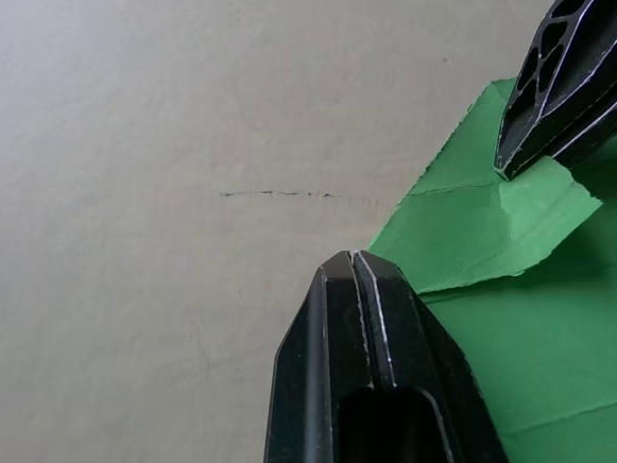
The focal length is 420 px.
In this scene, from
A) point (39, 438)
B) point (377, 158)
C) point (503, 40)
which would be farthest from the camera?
point (503, 40)

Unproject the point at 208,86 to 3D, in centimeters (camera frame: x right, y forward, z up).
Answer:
(-3.4, 14.3, 4.9)

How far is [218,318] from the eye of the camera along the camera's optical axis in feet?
0.334

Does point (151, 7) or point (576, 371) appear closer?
point (576, 371)

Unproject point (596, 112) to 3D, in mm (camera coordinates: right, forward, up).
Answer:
(72, 102, 30)

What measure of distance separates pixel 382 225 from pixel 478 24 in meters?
0.102

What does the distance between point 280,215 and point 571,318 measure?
77 mm

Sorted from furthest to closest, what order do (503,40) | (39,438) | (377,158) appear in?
(503,40) > (377,158) > (39,438)

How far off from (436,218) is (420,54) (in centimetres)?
7.3

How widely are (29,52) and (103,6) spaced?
34mm

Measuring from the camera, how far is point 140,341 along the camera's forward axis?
0.099 m

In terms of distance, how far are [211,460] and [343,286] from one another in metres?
0.048

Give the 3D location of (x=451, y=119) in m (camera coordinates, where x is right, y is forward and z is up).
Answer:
(0.046, 0.134, 0.036)

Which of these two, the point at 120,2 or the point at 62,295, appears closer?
the point at 62,295

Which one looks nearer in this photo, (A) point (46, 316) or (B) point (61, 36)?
(A) point (46, 316)

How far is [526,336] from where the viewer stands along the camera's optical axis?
93mm

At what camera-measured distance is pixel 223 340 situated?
0.099 metres

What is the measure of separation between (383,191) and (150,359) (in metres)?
0.075

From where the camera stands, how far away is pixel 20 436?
88mm

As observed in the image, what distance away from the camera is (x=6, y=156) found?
12.8 cm

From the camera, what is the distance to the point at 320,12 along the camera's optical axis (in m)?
0.165

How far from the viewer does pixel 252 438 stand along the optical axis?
88 mm

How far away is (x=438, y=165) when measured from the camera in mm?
123
